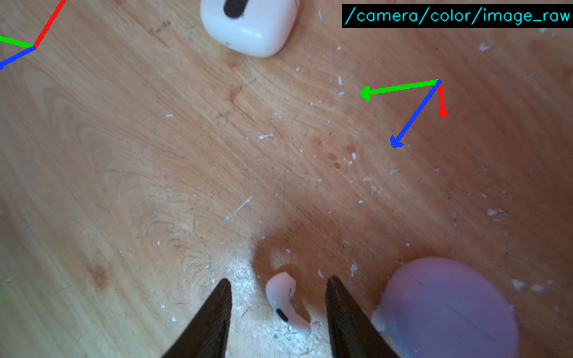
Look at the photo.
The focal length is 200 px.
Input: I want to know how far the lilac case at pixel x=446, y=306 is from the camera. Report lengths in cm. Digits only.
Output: 8.4
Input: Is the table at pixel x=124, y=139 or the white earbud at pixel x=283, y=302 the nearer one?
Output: white earbud
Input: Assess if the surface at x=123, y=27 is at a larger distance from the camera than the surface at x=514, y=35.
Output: yes
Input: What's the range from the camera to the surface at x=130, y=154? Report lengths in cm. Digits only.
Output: 13.6
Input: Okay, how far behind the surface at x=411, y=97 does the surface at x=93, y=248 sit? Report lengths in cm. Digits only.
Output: 2.5
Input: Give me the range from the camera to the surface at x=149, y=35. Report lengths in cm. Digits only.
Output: 14.0
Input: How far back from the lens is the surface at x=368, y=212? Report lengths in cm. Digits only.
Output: 11.0
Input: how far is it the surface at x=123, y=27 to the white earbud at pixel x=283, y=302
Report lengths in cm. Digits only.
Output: 20.2
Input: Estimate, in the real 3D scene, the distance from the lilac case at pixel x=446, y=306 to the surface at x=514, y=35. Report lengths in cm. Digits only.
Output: 13.2
